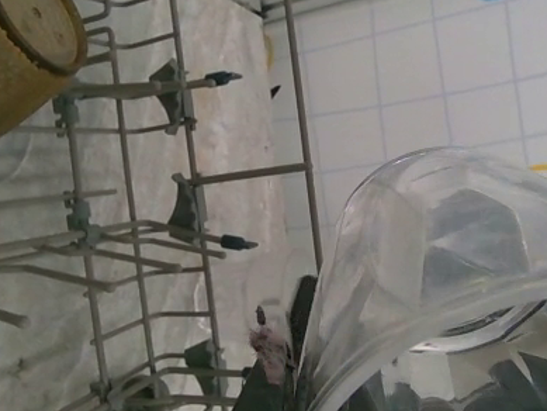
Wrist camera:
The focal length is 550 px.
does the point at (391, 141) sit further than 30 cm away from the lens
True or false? true
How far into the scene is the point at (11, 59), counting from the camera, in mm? roughly 187 mm
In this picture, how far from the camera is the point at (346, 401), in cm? roughly 7.4 cm
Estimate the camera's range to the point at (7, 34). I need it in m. roughly 0.184 m
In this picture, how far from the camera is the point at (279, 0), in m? roughly 0.715 m
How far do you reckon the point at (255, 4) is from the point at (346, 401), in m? roughly 0.684 m
